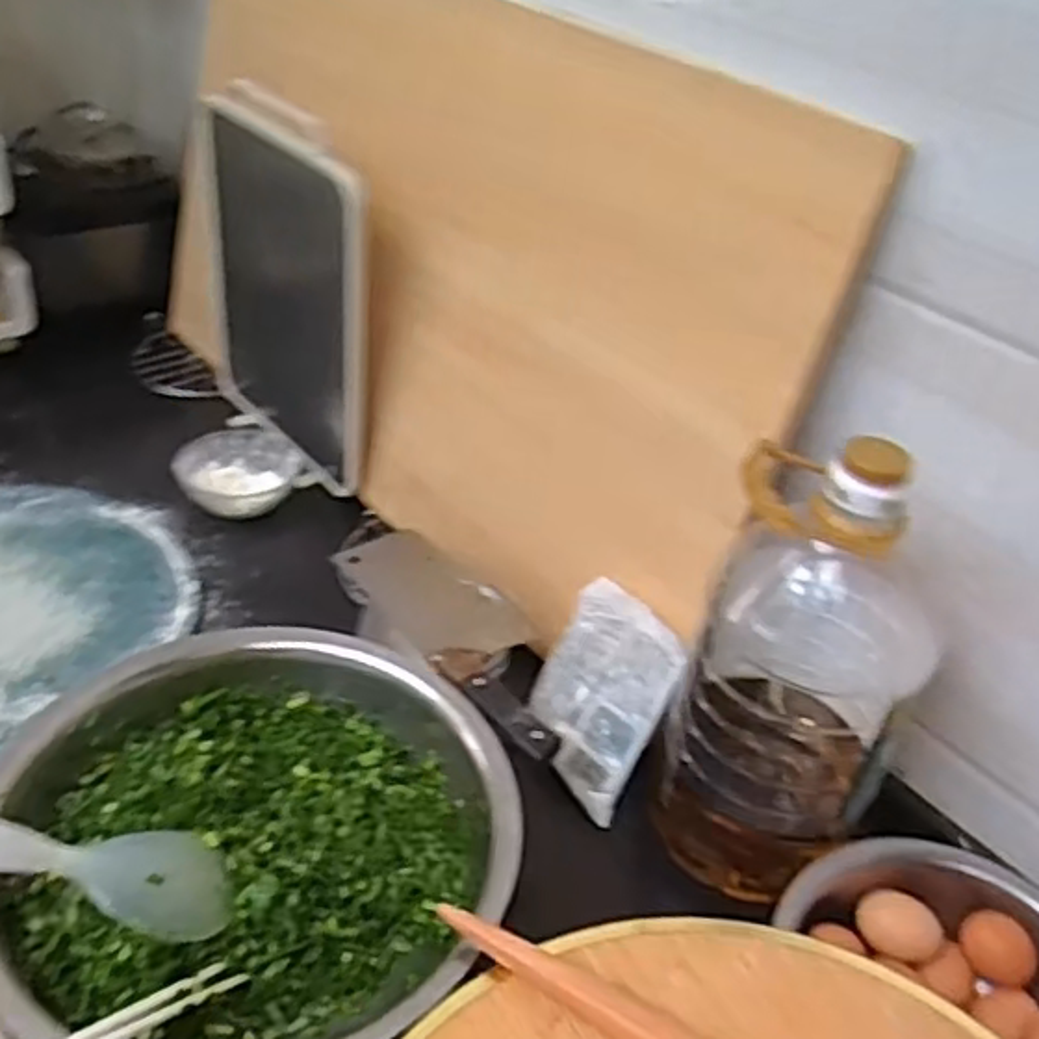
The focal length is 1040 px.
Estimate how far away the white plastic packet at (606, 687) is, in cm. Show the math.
Edge pixels: (648, 606), (563, 783)
True span ~ 15.6 cm
Span in the image = sqrt((648 - 563)**2 + (783 - 606)**2) = 196 px
Distance = focal length * true span / span in the image = 1040 * 15.6 / 196 = 82.8 cm
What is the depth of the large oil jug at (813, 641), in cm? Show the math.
Edge pixels: (878, 435), (738, 898)
True span ~ 33.7 cm
Span in the image = sqrt((878 - 738)**2 + (898 - 435)**2) = 484 px
Distance = focal length * true span / span in the image = 1040 * 33.7 / 484 = 72.4 cm
